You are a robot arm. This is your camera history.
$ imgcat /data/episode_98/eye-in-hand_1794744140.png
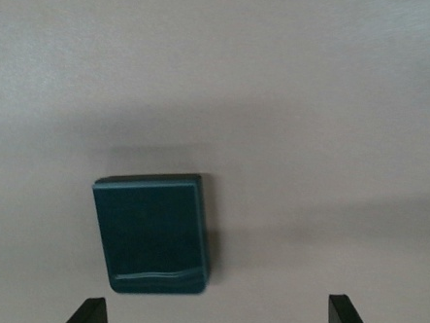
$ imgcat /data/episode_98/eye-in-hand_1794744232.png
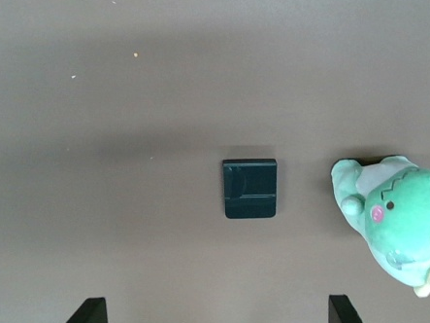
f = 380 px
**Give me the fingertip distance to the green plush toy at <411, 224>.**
around 24.9 centimeters

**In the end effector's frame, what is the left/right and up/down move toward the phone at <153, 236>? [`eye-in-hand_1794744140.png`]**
4.6 centimeters to the left, 0.5 centimeters up

